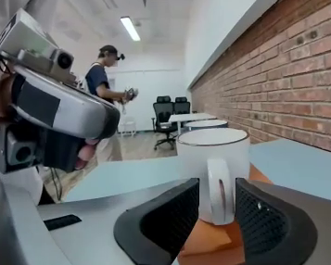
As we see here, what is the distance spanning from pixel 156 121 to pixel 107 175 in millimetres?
2983

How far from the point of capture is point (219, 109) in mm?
1505

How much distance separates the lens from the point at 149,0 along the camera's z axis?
220.9 cm

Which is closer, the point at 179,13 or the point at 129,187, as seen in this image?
the point at 129,187

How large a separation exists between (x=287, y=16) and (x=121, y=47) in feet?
16.06

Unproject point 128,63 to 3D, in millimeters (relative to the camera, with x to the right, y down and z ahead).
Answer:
(-1280, -2125, 4318)

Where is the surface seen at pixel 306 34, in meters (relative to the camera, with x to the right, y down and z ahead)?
(0.487, -0.360, 0.260)

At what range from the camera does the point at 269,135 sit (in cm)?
61.8

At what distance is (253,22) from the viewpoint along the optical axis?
0.53m

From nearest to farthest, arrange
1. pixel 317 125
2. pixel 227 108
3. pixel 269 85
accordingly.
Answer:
1. pixel 317 125
2. pixel 269 85
3. pixel 227 108

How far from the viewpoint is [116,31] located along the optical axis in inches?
134.12

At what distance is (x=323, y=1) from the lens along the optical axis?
133mm

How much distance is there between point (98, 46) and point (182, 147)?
5.07 m

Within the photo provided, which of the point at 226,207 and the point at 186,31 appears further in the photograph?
the point at 186,31

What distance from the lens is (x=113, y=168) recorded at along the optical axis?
51.1 cm

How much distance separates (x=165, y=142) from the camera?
3.70m

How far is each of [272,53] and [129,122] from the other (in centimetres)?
456.3
